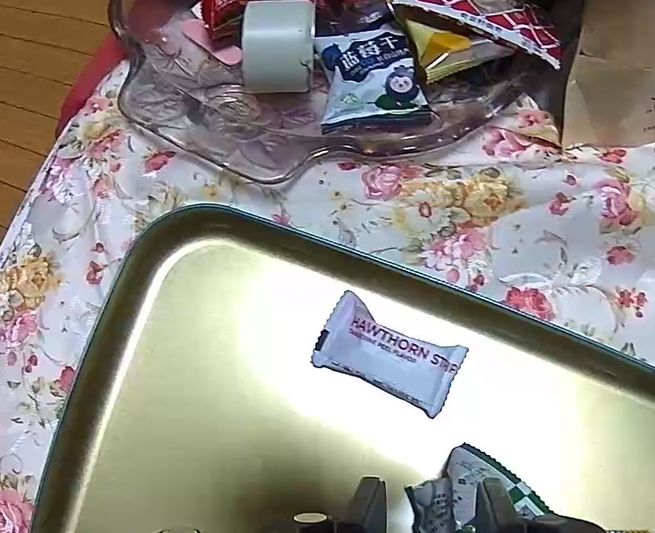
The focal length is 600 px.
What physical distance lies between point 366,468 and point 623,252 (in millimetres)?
164

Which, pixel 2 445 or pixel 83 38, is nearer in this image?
pixel 2 445

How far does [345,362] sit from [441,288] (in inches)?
2.08

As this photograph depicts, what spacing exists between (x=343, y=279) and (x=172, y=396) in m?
0.096

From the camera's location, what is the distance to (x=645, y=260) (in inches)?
10.68

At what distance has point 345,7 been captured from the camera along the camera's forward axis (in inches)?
11.38

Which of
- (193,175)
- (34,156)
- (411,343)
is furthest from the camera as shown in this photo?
(34,156)

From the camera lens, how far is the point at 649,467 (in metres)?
0.245

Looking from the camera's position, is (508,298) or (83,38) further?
(83,38)

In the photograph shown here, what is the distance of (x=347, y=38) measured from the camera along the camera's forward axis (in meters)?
0.286

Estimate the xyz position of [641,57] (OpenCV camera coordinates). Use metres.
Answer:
(0.142, -0.104, 0.244)

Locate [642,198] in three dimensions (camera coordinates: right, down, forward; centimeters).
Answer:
(14.7, -3.6, 25.5)

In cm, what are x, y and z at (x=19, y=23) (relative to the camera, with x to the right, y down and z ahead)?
(-46.3, -36.5, 74.8)

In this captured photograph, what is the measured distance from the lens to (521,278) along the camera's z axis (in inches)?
10.87

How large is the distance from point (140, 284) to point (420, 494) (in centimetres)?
16.0

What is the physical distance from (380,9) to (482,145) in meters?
0.092

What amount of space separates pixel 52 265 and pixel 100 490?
110 millimetres

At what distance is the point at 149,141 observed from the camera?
0.962ft

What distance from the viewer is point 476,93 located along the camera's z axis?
28.1 cm

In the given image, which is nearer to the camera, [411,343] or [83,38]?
[411,343]

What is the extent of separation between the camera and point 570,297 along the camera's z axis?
0.899ft

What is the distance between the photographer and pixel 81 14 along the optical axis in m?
0.743

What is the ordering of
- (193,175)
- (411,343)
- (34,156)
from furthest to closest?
(34,156)
(193,175)
(411,343)
